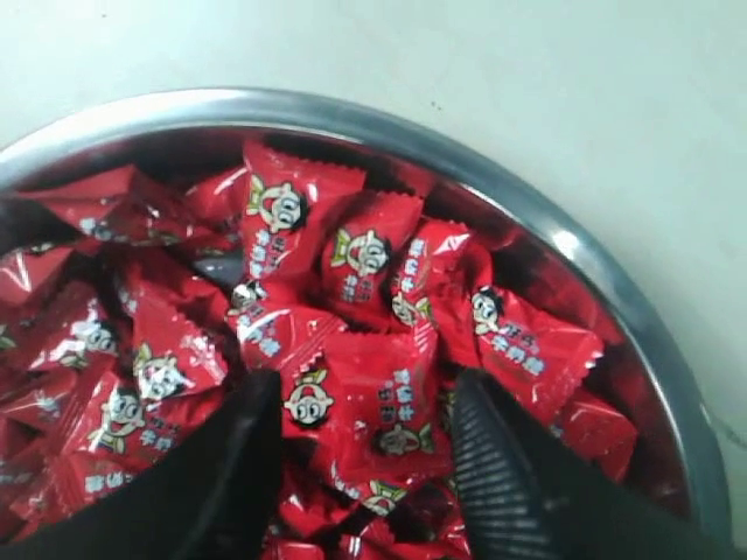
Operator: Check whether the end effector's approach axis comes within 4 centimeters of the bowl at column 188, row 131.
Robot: nope
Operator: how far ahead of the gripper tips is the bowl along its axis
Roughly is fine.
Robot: approx. 4 centimeters
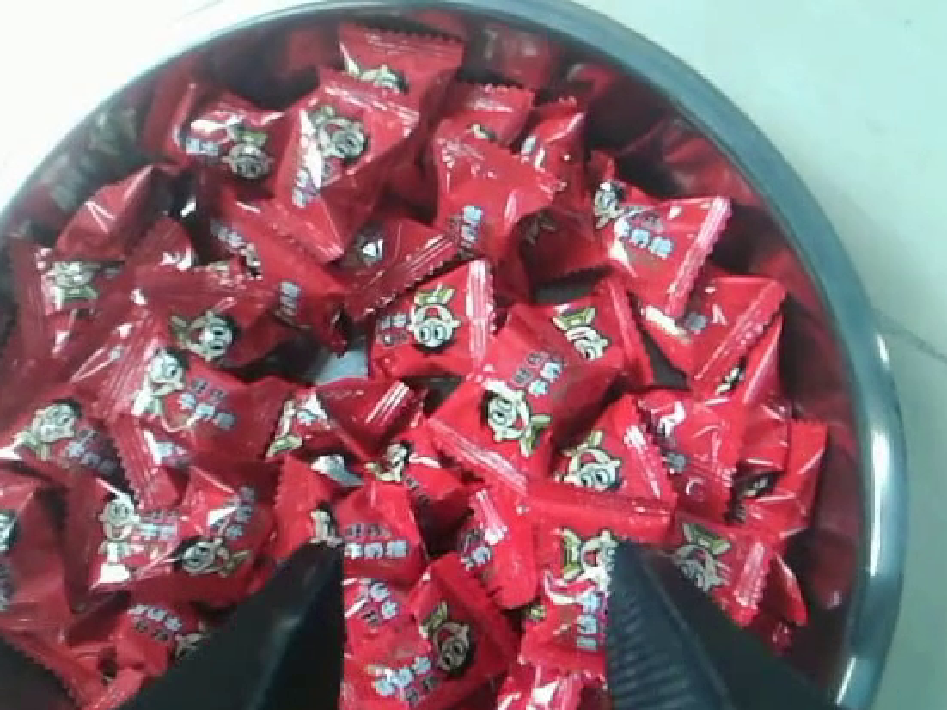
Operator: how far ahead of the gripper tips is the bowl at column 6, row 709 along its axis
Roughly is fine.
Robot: approx. 7 centimeters
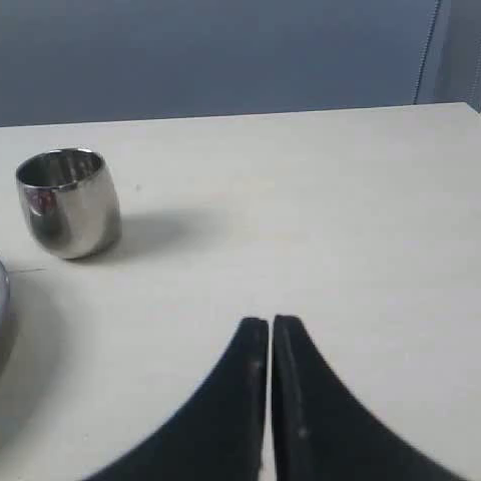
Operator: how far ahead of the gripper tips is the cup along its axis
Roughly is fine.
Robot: approx. 26 centimeters
